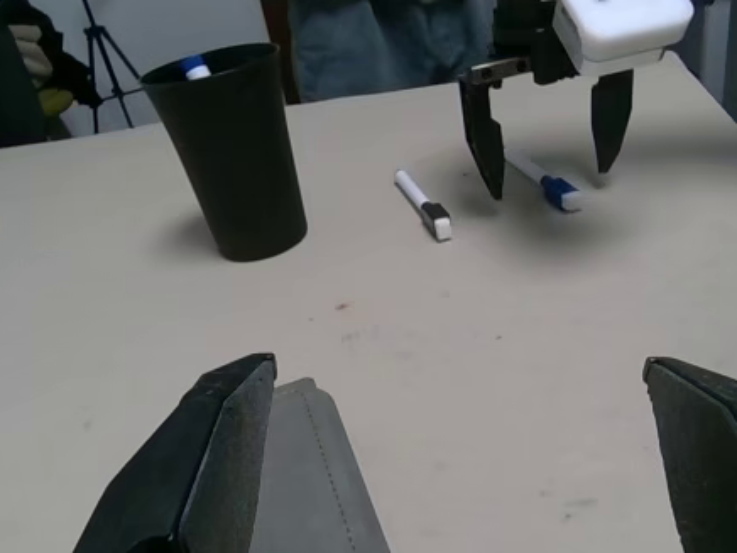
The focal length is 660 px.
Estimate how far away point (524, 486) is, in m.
0.228
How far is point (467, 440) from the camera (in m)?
0.251
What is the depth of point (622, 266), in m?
0.332
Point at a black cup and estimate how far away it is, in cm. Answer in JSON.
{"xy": [223, 120], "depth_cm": 35.7}
